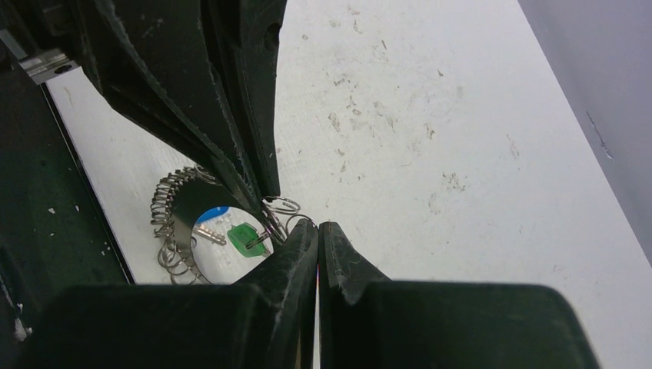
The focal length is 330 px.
Q1. Work out how far the spot at (462, 114) is from the camera's viewpoint. Give it in millimeters. Answer in JSON.
A1. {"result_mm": 452}

Q2. is the camera less than 800 millimetres away from the spot at (606, 41)
Answer in JSON.
A2. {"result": true}

Q3. Find the distance between the spot at (408, 108) and the spot at (52, 141). Give it in millimeters. Answer in JSON.
A3. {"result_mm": 353}

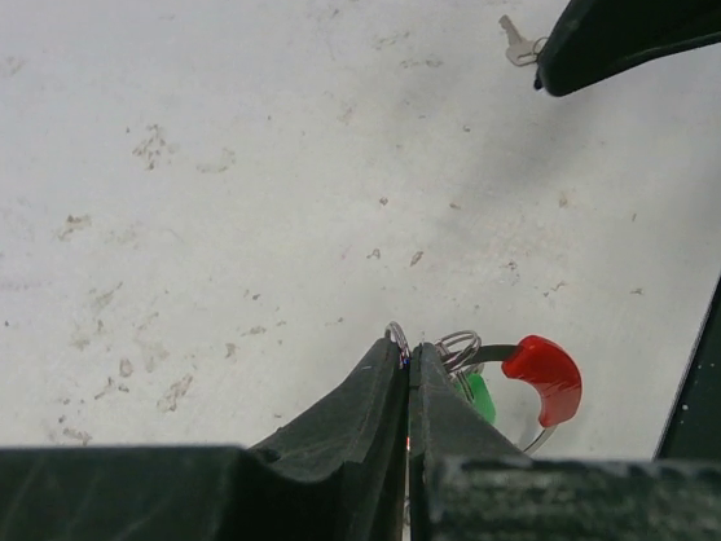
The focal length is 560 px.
Q4. Work out how far the spot at (628, 510) is from the camera's viewpoint. Give it in millimeters. Answer in JSON.
A4. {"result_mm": 30}

Q5. is the camera less than 670 millimetres away from the spot at (536, 210)
Answer in JSON.
A5. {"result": true}

Q6. Find the distance between the spot at (159, 154) and the spot at (531, 414). Give it in millimeters. Answer in JSON.
A6. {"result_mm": 282}

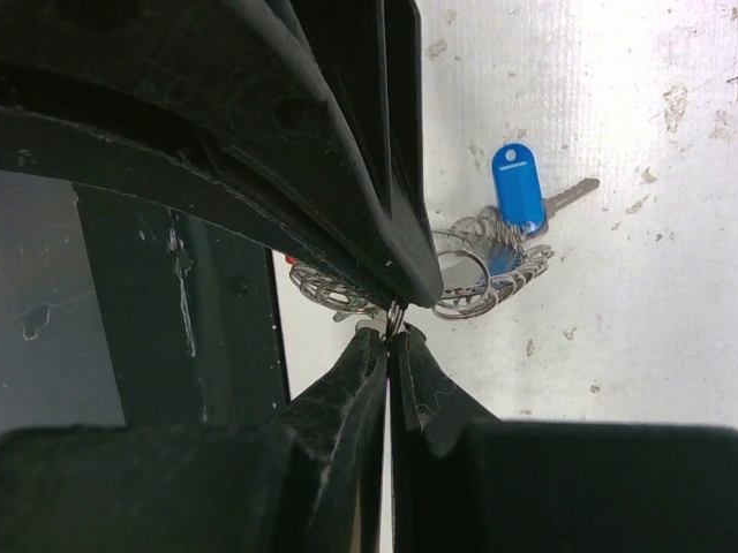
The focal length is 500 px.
Q7. Work out how far the spot at (204, 370) is from the camera's viewpoint. Give it in millimeters. Answer in JSON.
A7. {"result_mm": 355}

Q8. is the camera less than 130 millimetres away from the blue key at pixel (518, 187)
Answer in JSON.
A8. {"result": false}

Q9. Find the distance between the blue key at pixel (518, 187) and the spot at (423, 233). Give it in millimeters. Answer in JSON.
A9. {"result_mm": 144}

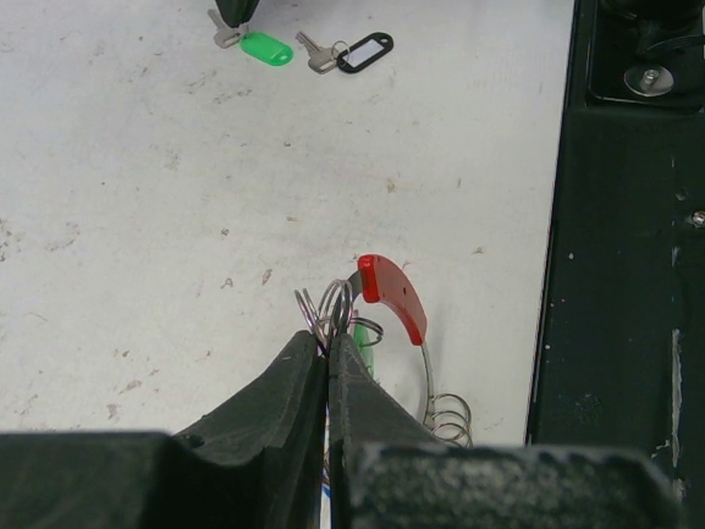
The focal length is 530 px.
Q10. Work out how far the black base plate at pixel (684, 288) is from the camera's viewpoint. Give it in millimeters. Answer in JSON.
A10. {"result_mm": 283}

Q11. is the camera less than 200 millimetres away from the spot at (138, 325)
Answer in JSON.
A11. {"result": false}

Q12. Find the distance between the spot at (607, 62) and the black base plate at pixel (684, 288). Give it in millimeters. Answer in JSON.
A12. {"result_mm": 170}

